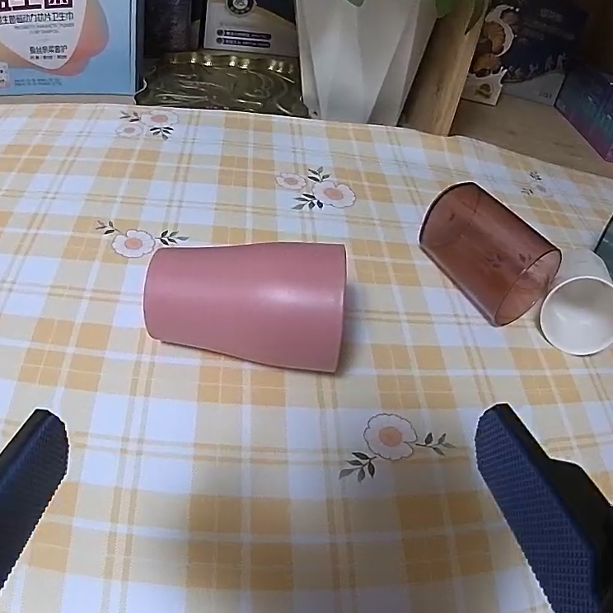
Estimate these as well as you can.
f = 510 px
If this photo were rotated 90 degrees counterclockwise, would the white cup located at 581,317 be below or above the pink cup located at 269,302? above
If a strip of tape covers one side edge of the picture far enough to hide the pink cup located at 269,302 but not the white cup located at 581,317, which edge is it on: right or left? left
